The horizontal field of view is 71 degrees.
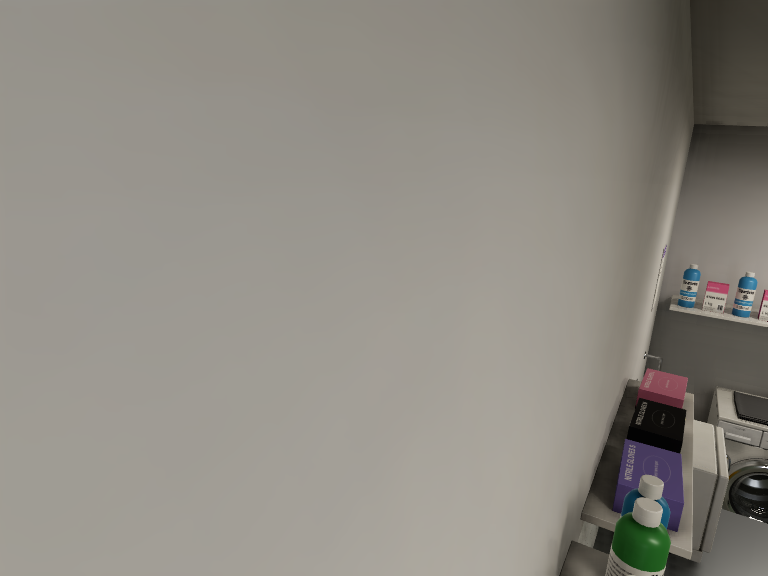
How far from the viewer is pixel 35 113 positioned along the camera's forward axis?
78 millimetres

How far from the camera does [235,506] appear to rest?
0.437ft

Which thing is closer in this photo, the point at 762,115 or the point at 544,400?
the point at 544,400

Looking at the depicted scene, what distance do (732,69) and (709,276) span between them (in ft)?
6.785

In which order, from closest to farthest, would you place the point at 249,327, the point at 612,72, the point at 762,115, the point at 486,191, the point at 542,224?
the point at 249,327, the point at 486,191, the point at 542,224, the point at 612,72, the point at 762,115

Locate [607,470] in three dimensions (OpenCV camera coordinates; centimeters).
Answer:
(52.3, 42.7, 126.0)

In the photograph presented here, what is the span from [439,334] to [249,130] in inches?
5.50

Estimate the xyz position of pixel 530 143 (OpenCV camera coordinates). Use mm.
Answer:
(82, -81, 301)

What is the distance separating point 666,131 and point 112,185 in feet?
4.659

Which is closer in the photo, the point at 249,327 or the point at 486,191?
the point at 249,327

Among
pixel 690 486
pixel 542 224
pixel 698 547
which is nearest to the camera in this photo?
pixel 542 224

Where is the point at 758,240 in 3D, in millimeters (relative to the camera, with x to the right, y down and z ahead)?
(2324, -295, 3341)

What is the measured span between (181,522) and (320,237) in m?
0.075

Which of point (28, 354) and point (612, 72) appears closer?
point (28, 354)

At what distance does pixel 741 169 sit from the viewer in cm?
332.7

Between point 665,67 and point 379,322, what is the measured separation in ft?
3.252

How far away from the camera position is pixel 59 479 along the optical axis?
9.1 centimetres

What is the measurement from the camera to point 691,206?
3.490 metres

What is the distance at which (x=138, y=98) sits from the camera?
0.091 metres

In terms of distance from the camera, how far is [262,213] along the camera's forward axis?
0.403ft

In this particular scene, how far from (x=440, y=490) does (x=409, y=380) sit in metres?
0.091

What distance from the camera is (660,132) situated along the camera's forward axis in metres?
1.113

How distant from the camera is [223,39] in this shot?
0.343 feet
